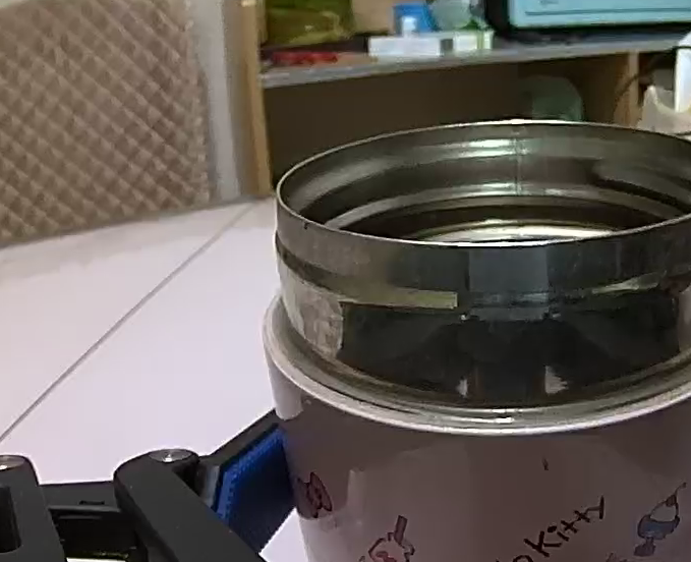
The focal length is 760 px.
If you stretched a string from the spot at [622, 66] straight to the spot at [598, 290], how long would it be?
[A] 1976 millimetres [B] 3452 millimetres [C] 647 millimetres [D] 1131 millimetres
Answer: D
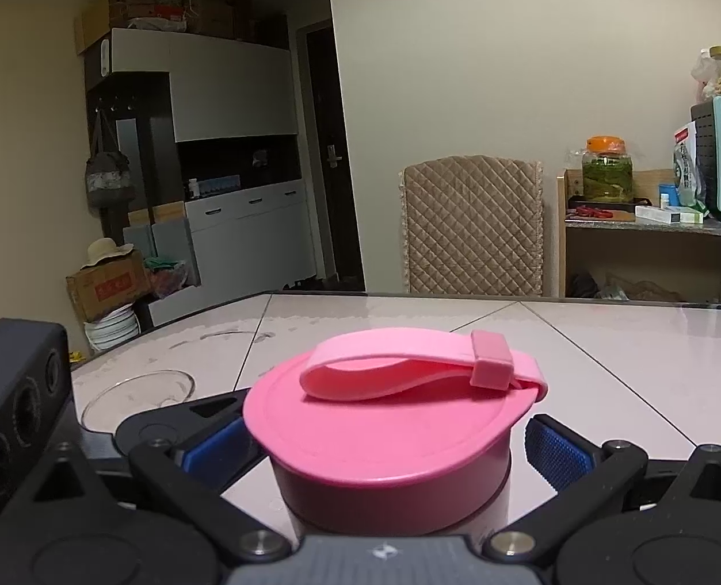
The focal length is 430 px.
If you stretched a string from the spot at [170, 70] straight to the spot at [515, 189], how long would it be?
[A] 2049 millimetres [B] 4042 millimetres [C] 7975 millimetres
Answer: A
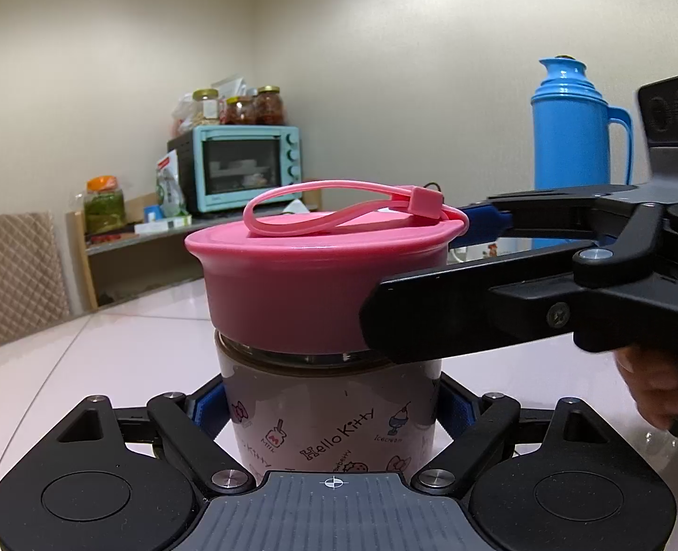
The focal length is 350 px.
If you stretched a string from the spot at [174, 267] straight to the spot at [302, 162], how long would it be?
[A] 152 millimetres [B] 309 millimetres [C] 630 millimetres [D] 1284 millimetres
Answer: C
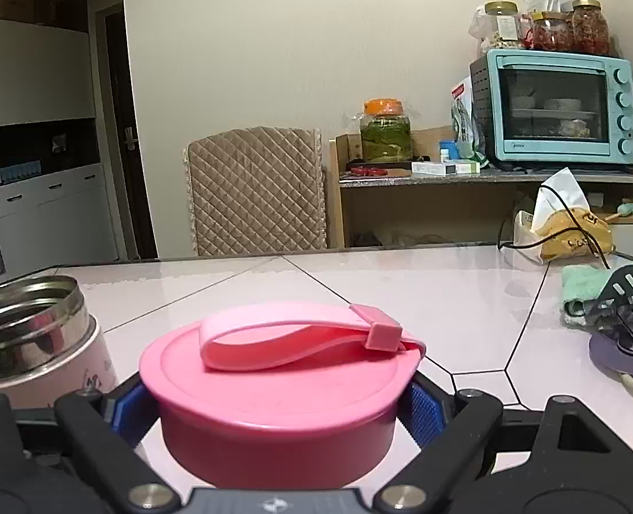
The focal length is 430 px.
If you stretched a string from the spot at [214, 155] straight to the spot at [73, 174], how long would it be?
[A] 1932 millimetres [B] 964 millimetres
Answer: A
